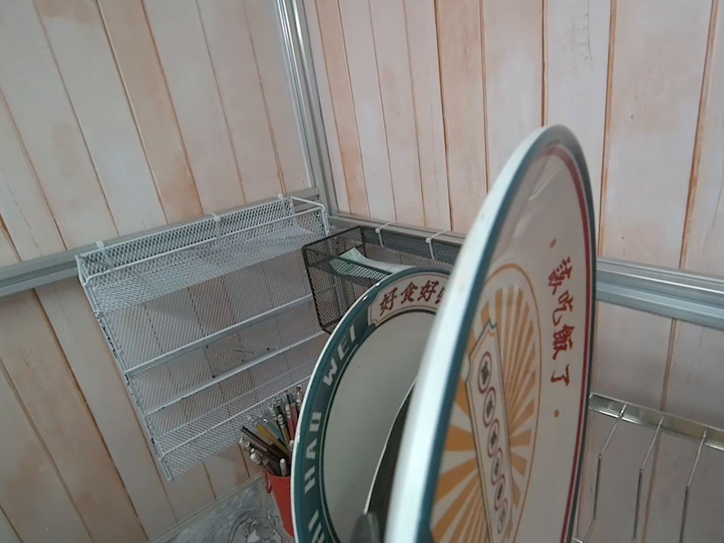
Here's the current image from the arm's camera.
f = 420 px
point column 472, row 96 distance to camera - 50.5 centimeters
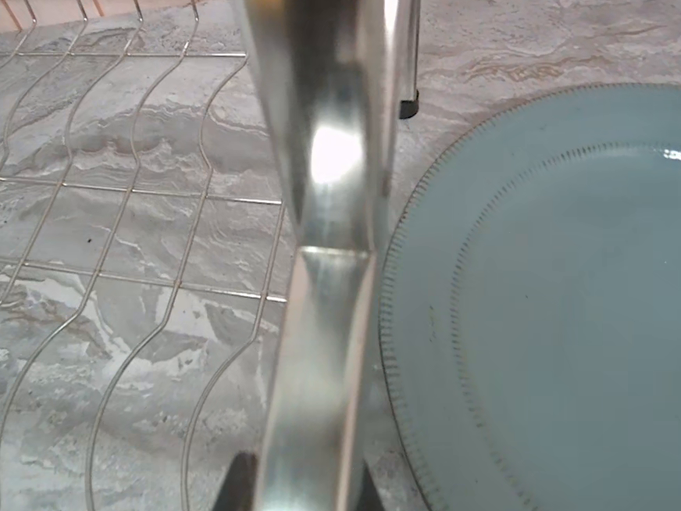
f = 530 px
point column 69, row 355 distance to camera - 23.8 centimeters
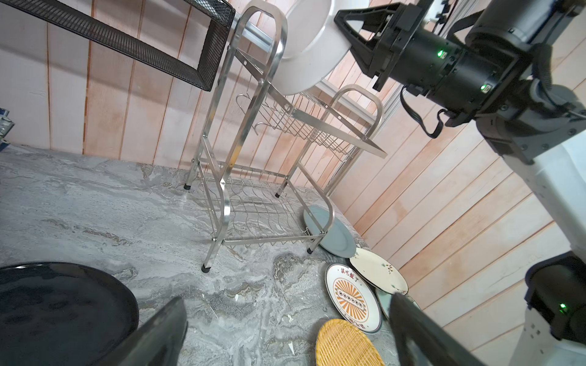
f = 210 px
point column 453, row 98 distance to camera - 24.7 centimeters
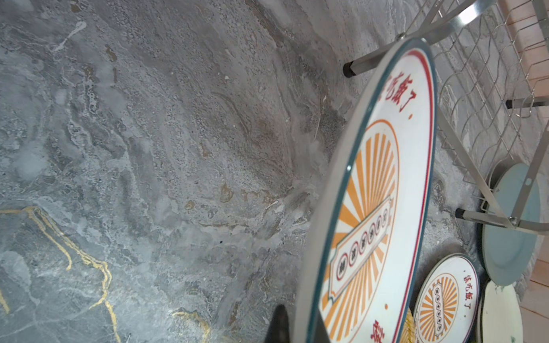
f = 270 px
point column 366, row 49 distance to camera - 31.6 centimeters
